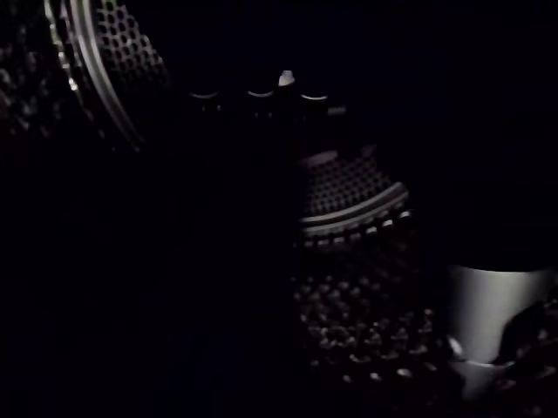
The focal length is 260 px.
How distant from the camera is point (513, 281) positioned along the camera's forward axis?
2.79 inches

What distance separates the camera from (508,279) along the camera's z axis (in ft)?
0.234

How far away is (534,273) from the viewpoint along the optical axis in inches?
2.72

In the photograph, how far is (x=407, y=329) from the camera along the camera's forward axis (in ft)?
0.339

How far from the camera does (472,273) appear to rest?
7.5cm

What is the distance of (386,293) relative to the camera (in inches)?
4.59

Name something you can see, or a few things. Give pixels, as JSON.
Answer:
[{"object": "drum", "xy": [349, 186]}]

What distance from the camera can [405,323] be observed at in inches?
4.13
